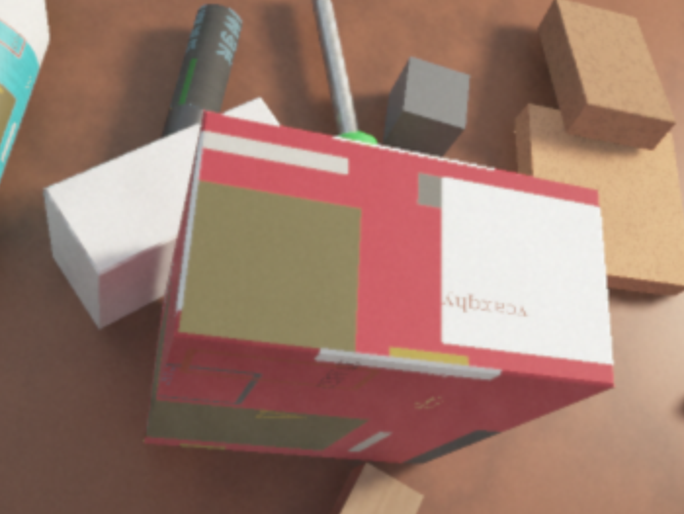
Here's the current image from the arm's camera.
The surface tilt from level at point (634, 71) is 14°.
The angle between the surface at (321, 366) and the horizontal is 90°.
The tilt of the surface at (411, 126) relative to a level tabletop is 90°.
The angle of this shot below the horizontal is 63°.
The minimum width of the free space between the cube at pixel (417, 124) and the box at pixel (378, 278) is 8.0 centimetres.
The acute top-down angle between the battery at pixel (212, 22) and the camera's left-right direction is 81°.
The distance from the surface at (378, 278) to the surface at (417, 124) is 16.3 centimetres.
